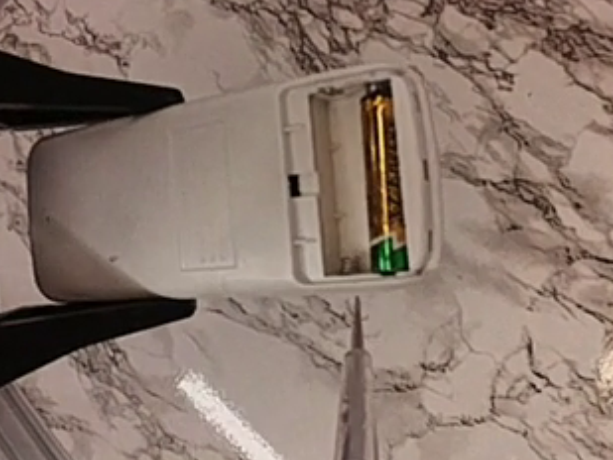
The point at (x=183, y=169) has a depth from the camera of 18 cm.
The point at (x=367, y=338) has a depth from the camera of 37 cm.
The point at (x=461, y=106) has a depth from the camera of 38 cm.
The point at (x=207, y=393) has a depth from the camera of 40 cm.
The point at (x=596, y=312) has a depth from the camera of 33 cm.
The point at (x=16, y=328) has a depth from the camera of 17 cm.
